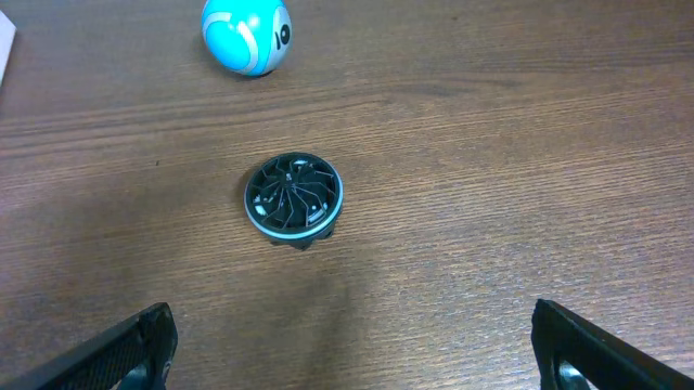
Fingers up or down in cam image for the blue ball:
up
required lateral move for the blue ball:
left
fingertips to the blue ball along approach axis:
0.170 m
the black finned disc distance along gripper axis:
0.094 m
